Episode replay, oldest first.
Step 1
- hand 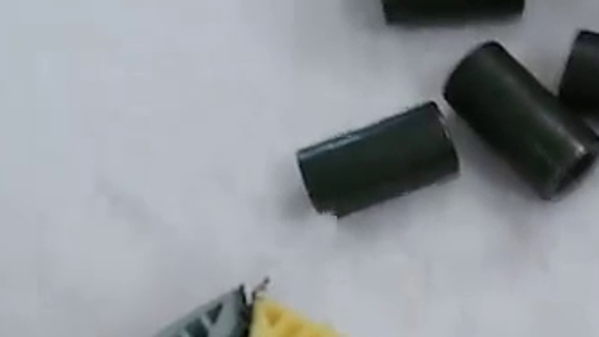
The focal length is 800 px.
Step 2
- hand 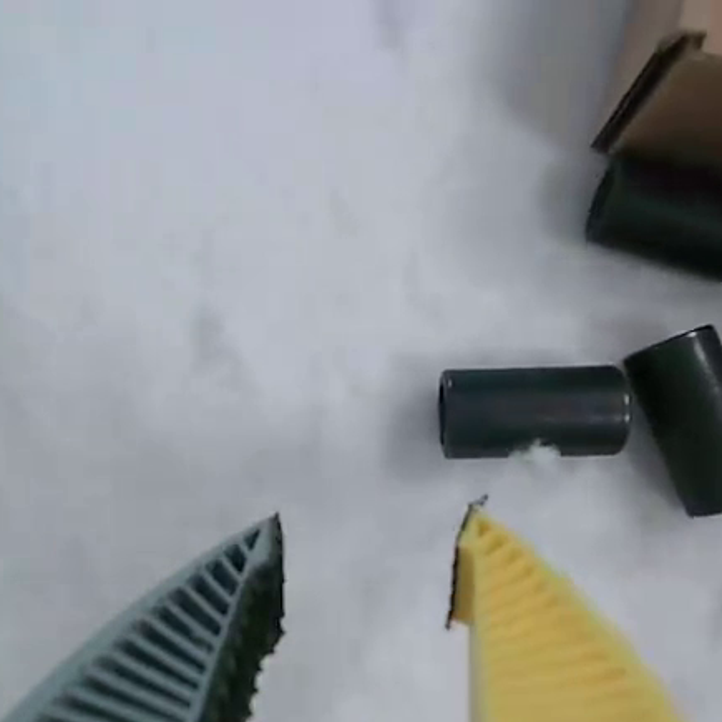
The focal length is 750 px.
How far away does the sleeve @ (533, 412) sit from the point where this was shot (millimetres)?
142
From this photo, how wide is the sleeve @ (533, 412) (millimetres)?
15
